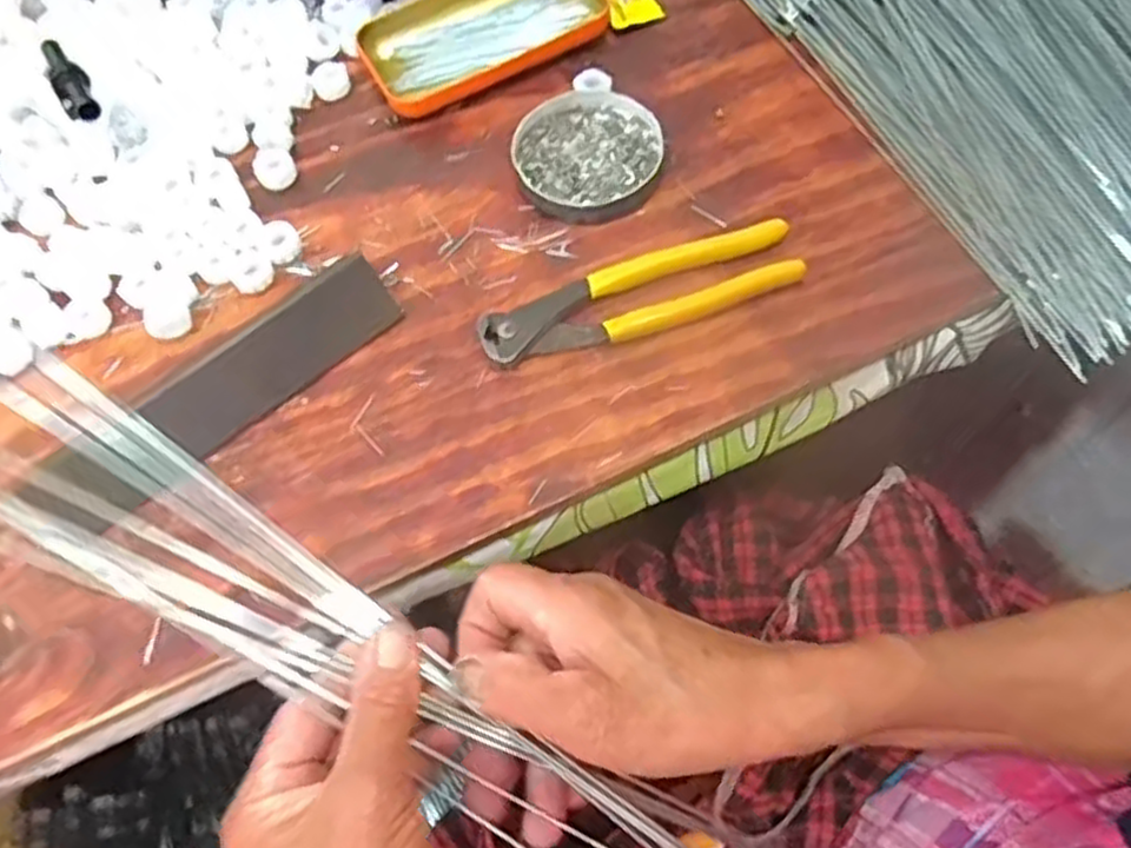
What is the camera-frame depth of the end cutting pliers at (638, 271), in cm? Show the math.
Edges: (482, 346), (787, 223)
True size across the view ≈ 16.7 cm
Size in the image = √((787 - 482)² + (346 - 223)²) = 329 px
Focal length ≈ 840 px
Depth = focal length × true size / size in the image = 840 × 16.7 / 329 = 42.6 cm
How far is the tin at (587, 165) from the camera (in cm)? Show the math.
Edges: (509, 156), (665, 156)
True size across the view ≈ 8.7 cm
Size in the image = 665 - 509 = 156 px
Depth = focal length × true size / size in the image = 840 × 8.7 / 156 = 46.8 cm
